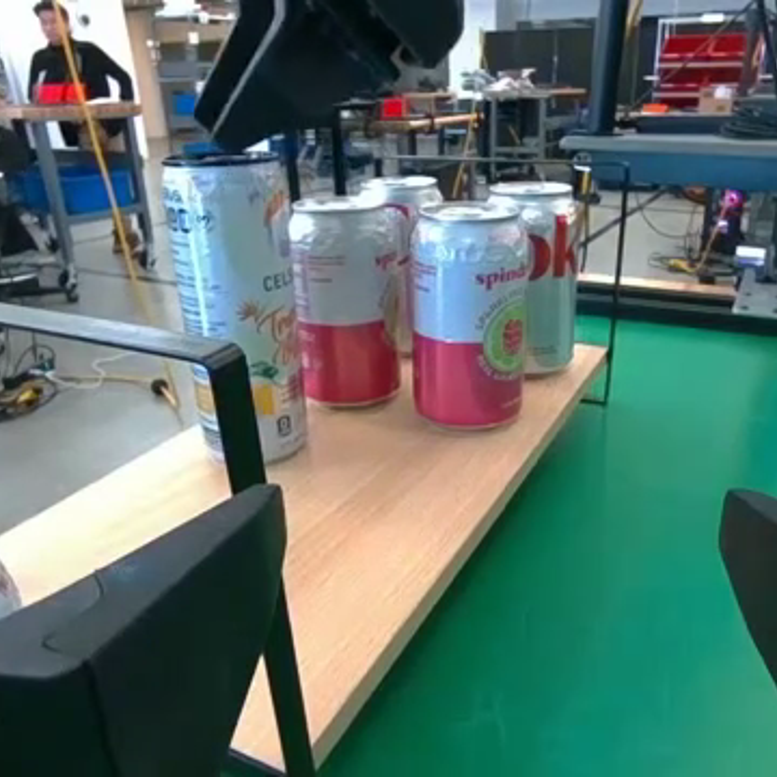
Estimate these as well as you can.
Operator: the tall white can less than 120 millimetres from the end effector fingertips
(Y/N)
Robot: N
